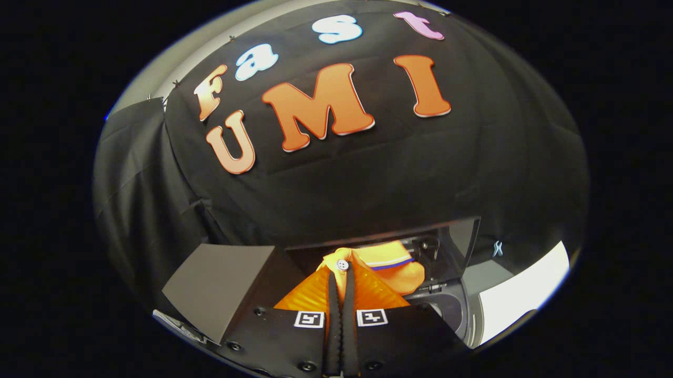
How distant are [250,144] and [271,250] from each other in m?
0.586

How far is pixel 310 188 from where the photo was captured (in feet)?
2.495

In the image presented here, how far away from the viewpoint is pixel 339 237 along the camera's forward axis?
88.6 centimetres

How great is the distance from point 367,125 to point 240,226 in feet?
3.280

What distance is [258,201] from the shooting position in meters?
0.835

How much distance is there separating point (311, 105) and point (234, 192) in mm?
680

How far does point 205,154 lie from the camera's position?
722 millimetres

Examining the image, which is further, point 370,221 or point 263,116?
point 370,221

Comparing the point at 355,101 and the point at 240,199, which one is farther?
the point at 240,199

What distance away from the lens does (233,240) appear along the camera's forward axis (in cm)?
92.0

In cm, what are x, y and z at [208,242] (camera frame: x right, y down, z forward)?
(-83.7, 37.0, 77.4)

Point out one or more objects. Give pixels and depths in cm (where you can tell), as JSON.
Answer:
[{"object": "orange garment", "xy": [389, 270]}, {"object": "grey box-like panel", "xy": [218, 283], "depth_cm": 24.1}]

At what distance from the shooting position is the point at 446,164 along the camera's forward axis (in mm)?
646

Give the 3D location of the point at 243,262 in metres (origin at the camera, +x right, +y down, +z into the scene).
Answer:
(-0.225, 0.187, 0.309)

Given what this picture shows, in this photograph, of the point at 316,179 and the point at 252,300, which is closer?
the point at 252,300

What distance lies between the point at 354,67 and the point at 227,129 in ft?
2.177

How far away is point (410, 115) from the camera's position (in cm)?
56.6

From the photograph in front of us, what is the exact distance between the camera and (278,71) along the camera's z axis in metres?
0.502
